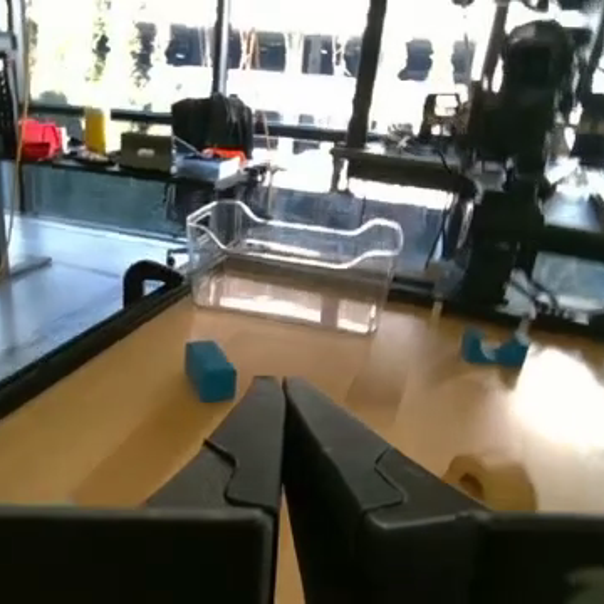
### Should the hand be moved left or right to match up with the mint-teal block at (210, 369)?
left

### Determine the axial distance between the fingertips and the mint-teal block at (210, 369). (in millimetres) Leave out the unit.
333

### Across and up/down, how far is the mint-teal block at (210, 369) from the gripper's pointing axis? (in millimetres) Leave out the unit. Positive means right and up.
(-30, -158)

